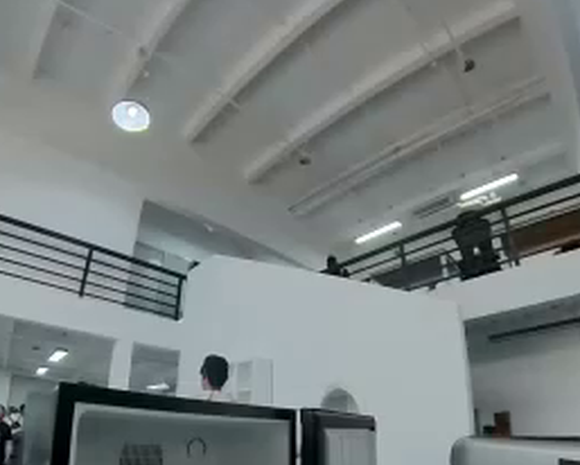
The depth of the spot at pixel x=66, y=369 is four hundred thirty-two centimetres.
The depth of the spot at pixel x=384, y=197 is six hundred seventy-five centimetres.
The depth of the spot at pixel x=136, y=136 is five hundred eighteen centimetres.
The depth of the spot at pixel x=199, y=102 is five hundred nineteen centimetres.
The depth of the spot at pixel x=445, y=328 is two hundred sixteen centimetres.
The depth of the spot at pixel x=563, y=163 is five hundred thirty-five centimetres.
